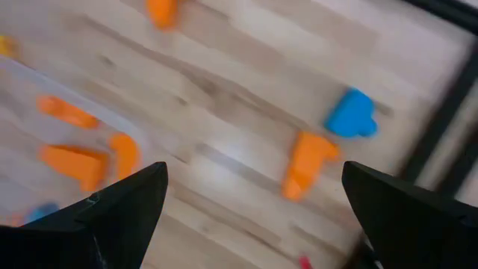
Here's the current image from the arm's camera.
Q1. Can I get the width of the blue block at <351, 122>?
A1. About 2.4 inches.

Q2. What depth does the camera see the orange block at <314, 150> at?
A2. About 13.0 inches.

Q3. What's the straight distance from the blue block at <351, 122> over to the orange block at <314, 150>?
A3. About 2.4 inches.

